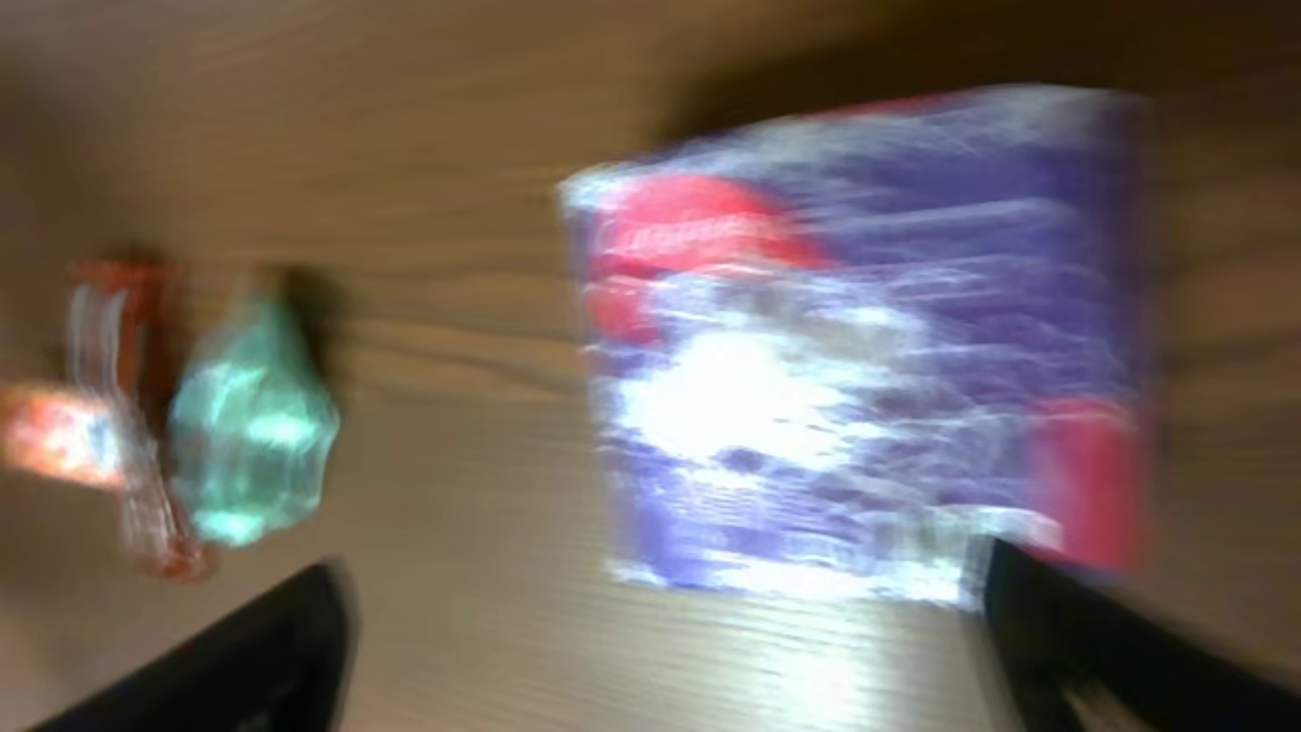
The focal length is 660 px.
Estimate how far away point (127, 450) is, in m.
0.352
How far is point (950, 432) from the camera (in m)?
0.143
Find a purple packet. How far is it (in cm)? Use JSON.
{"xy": [860, 265], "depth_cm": 14.3}
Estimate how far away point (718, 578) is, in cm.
17.3
